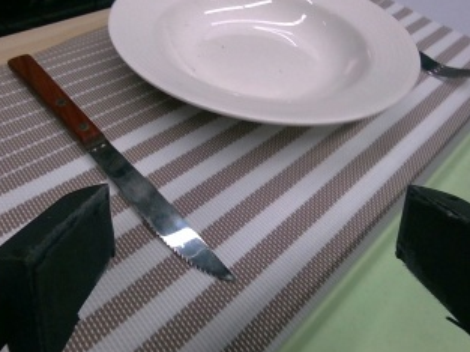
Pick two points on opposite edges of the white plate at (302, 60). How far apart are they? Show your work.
Physical size ≈ 18.4 cm
Edges: (125, 60), (418, 60)
Size in pixels = 418 - 125 = 293 px
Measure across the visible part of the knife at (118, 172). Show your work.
Physical size ≈ 1.4 cm
Edges: (111, 180), (130, 162)
Size in pixels = sqrt((130 - 111)^2 + (180 - 162)^2) = 26 px
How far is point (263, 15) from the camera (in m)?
0.273
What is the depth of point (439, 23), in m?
0.334
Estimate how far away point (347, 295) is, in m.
0.143
